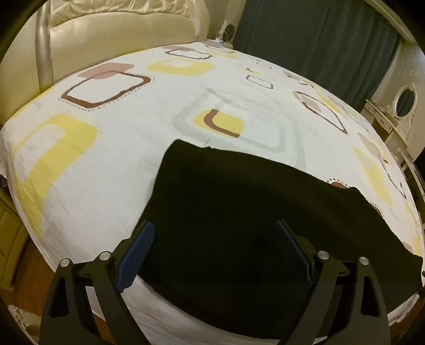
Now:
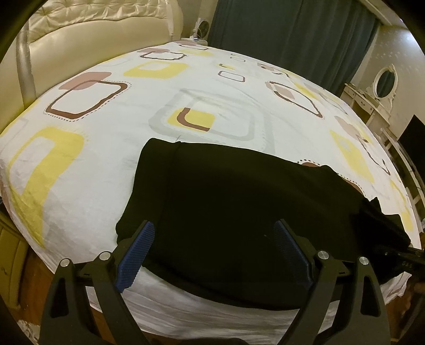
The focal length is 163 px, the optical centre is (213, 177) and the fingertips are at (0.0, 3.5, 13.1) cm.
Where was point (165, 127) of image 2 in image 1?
[191, 128]
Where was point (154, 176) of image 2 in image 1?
[178, 184]
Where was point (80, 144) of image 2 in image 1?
[92, 137]
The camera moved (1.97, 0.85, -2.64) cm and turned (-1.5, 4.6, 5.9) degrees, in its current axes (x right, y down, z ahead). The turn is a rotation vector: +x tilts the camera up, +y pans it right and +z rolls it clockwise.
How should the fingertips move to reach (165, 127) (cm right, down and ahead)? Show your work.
Same point in image 1: (191, 128)
Lens distortion: small
With the camera's turn undone = (191, 128) rotated by (1.5, -4.6, -5.9) degrees = (172, 126)
Disparity in x = 172 - 165 = 7 px, too small to triangulate
Depth by eye ≈ 26.5 cm
Right of the camera ≈ -8.3 cm
Down from the camera ≈ -8.7 cm
From the fingertips = (right, down, depth) - fingertips = (-8.3, -8.7, 26.5) - (0.0, 3.5, 13.1) = (-8.3, -12.2, 13.4) cm
If I closed now, would that point be between the fingertips? no
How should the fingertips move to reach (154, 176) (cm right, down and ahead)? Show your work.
Same point in image 1: (178, 184)
Lens distortion: too large to triangulate
Depth by eye ≈ 16.6 cm
Right of the camera ≈ -6.3 cm
Down from the camera ≈ -0.1 cm
From the fingertips = (right, down, depth) - fingertips = (-6.3, -0.1, 16.6) - (0.0, 3.5, 13.1) = (-6.3, -3.6, 3.5) cm
If I closed now, would that point be between the fingertips? no
